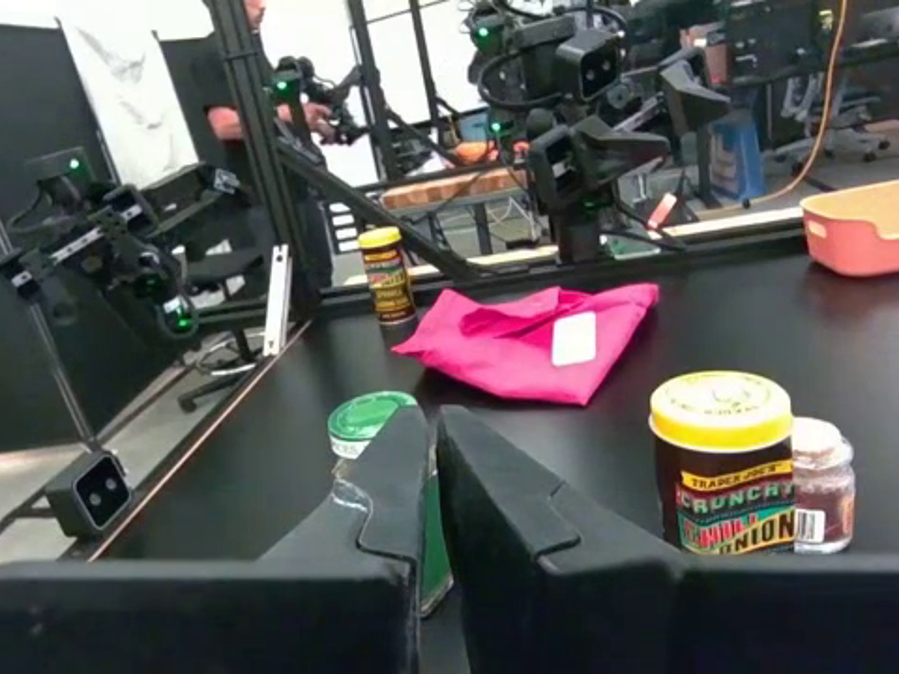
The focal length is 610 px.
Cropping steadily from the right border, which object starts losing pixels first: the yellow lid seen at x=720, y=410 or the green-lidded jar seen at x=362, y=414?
The yellow lid.
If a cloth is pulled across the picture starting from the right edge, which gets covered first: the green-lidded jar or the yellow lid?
The yellow lid.
